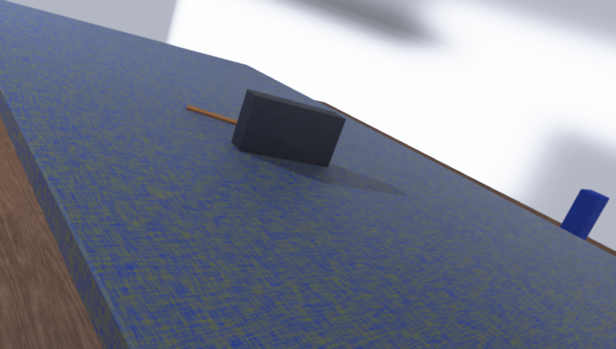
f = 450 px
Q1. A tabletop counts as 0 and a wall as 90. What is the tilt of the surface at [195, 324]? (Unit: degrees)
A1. Roughly 0°

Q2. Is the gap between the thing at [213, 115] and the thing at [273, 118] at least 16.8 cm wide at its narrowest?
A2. No

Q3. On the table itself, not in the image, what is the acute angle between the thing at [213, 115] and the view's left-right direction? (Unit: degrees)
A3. Roughly 4°

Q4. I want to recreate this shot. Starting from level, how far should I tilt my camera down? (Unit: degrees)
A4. Roughly 16°

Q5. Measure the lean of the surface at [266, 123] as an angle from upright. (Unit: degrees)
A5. Roughly 0°

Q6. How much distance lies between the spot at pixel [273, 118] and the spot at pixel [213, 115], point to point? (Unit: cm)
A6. Roughly 17.0 cm

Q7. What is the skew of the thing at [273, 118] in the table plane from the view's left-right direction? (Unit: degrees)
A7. Roughly 28°

